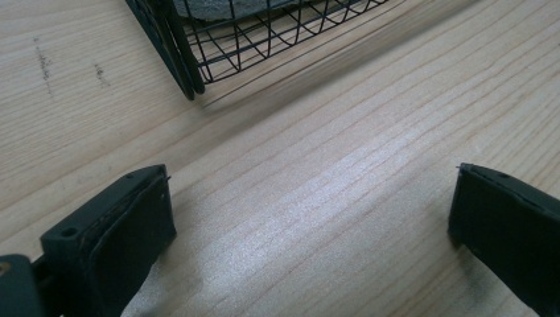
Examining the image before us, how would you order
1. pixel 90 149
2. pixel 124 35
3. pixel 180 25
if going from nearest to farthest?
pixel 180 25 → pixel 90 149 → pixel 124 35

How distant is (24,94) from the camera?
0.403 feet

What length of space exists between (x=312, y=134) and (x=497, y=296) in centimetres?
7.9

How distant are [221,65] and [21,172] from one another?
0.088 meters

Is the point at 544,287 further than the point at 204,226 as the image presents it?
No

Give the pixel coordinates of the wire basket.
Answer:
(264,40)

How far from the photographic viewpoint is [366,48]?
0.135 meters

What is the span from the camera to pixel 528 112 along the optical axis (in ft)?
0.387

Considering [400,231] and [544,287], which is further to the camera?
[400,231]

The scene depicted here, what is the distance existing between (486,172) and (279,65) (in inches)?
3.54

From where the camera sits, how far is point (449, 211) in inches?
3.91

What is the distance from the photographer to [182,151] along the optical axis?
4.34 inches

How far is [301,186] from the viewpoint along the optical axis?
103 mm

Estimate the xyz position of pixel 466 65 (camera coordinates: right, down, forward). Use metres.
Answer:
(0.086, -0.042, 0.130)

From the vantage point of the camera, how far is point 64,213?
0.099m

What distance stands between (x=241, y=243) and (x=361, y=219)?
41mm

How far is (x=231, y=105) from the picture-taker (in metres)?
0.120

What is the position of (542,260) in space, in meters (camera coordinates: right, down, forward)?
(0.058, 0.023, 0.062)
